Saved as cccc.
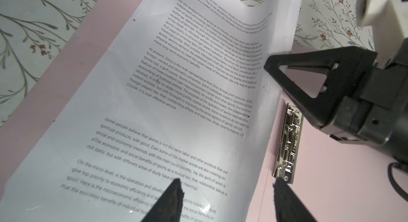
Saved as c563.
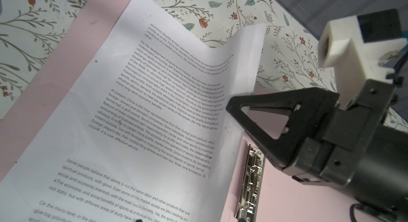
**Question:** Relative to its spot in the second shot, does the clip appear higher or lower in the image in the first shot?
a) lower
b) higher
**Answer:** b

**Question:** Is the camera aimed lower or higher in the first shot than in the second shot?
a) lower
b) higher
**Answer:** a

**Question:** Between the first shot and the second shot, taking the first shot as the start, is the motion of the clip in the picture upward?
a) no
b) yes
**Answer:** a

